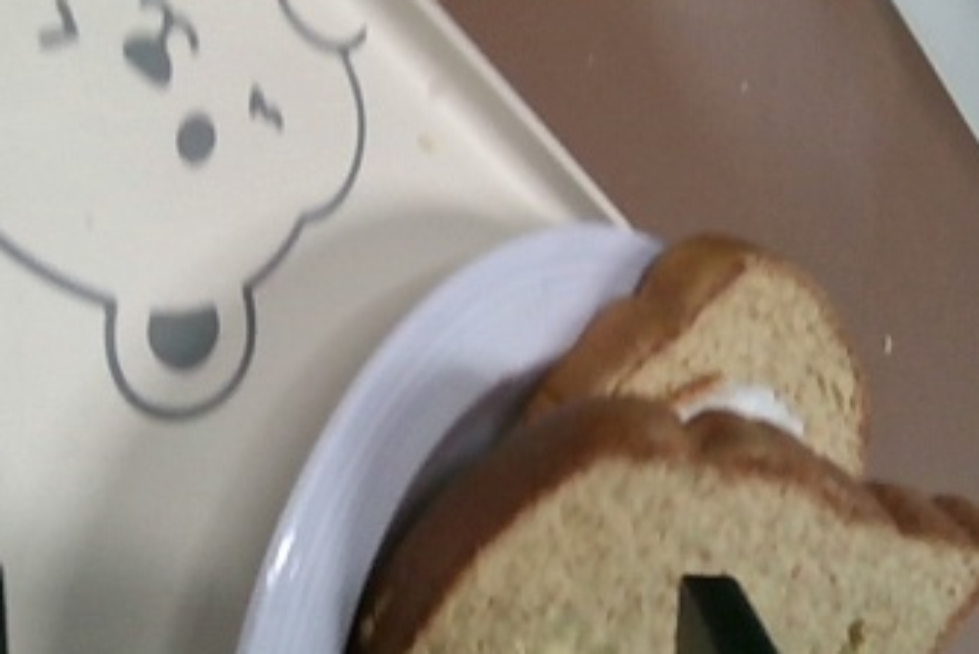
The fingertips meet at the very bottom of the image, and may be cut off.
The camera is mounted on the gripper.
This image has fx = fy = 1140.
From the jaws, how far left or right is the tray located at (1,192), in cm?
left 6.1 centimetres
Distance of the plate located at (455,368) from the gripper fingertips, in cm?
about 8.5 centimetres
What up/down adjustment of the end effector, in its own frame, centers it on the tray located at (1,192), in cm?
up 6.2 centimetres
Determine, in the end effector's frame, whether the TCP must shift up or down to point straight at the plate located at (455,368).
up
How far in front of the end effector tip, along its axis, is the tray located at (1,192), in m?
about 0.037 metres
